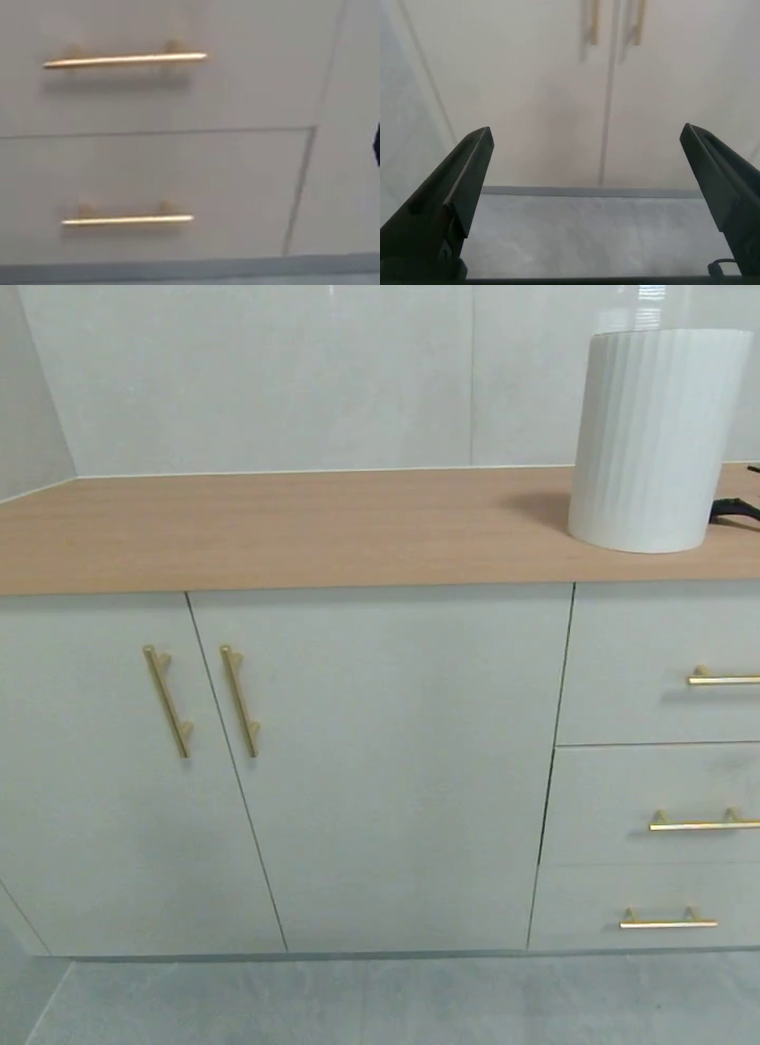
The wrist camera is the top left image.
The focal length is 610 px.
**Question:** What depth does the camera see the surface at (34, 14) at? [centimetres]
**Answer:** Approx. 57.4 centimeters

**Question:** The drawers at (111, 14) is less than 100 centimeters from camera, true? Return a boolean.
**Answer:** True

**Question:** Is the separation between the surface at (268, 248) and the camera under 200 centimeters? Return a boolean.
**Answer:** True

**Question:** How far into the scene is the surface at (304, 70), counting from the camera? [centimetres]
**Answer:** Approx. 66.8 centimeters

